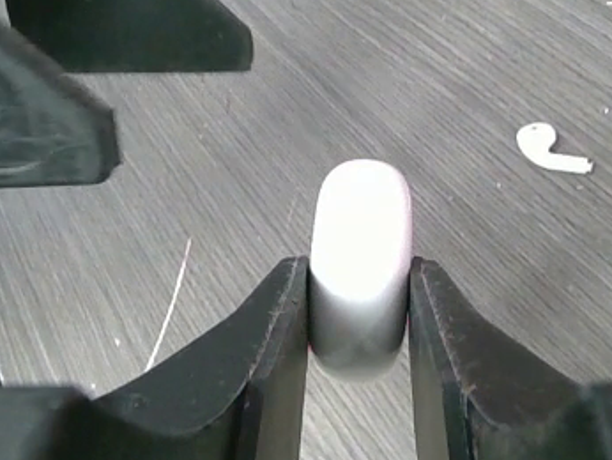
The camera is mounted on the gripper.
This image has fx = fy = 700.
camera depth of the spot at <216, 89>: 38 centimetres.
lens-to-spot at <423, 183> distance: 30 centimetres.
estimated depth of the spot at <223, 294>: 33 centimetres.
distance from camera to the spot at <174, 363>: 9 centimetres.
